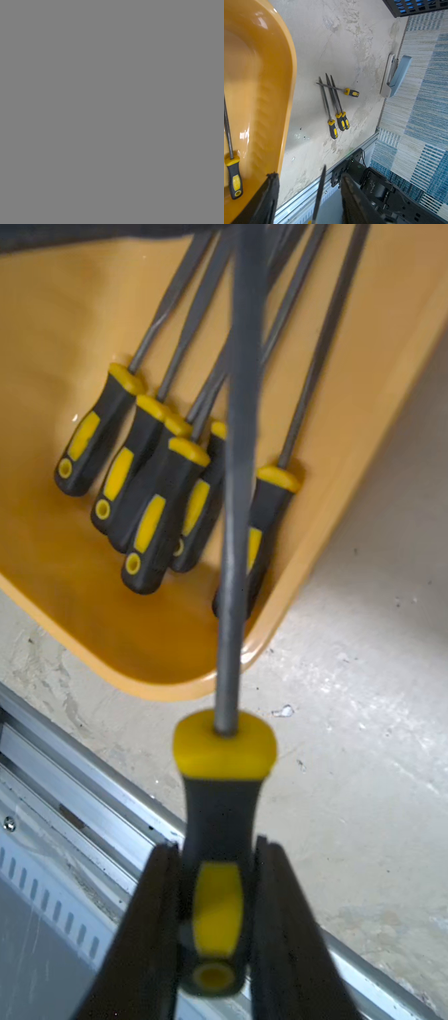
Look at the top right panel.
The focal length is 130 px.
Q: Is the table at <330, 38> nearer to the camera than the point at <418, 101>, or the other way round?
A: The table at <330, 38>.
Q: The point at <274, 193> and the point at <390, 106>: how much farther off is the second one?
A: Around 631 millimetres.
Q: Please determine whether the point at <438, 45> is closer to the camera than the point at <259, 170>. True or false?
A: False.
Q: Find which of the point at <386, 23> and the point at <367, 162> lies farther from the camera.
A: The point at <367, 162>.
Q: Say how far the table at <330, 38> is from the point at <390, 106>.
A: Around 555 millimetres.
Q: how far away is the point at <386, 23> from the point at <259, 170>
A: Around 498 millimetres.
